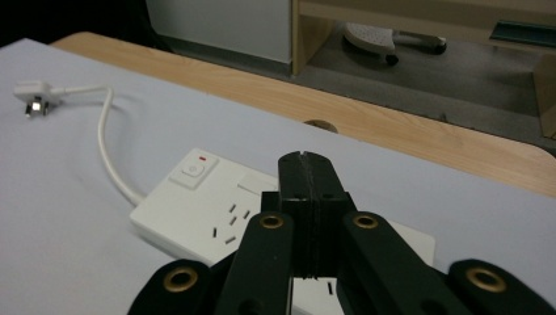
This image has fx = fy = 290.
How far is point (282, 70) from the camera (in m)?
1.550
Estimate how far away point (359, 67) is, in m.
1.684
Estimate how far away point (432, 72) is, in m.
1.637
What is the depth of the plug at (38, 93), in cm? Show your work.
Real span: about 3.6 cm
Edges: (38, 82), (38, 112)
Span in pixels = 112 - 82 = 30 px
Distance = focal length * real span / span in pixels = 290 * 3.6 / 30 = 34.8 cm
